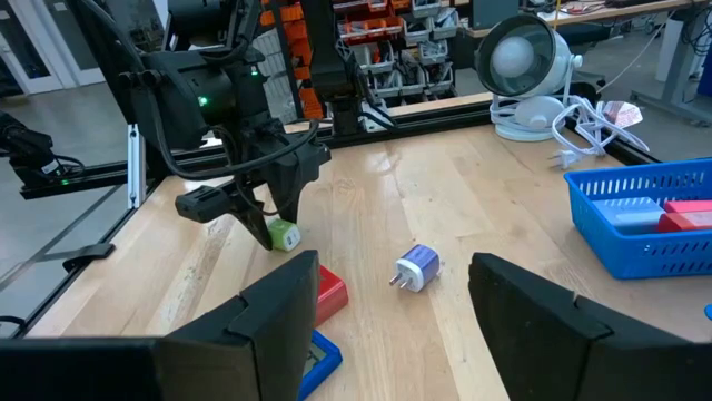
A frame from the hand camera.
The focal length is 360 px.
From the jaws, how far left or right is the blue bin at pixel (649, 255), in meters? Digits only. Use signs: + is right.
0.228

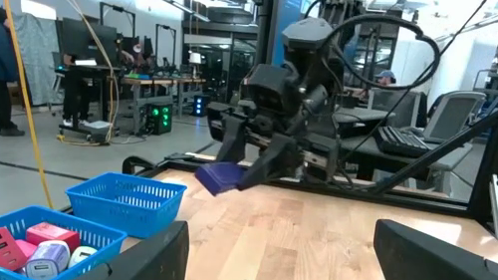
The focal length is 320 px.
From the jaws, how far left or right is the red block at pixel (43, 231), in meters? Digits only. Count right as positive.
-0.250

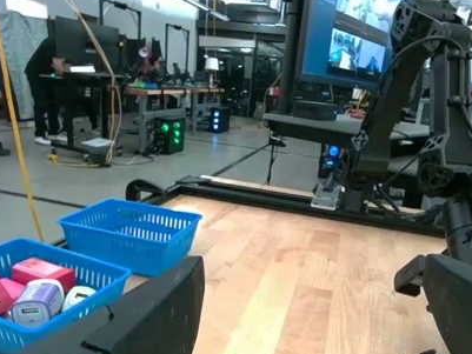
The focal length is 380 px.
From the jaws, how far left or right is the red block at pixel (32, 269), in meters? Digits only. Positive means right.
-0.249

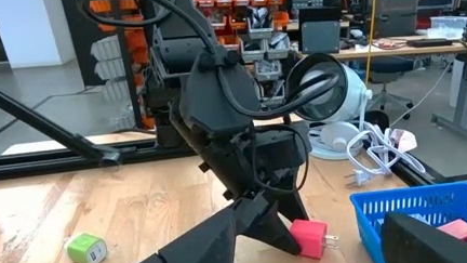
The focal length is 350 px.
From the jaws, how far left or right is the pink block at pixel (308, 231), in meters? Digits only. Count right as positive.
0.030

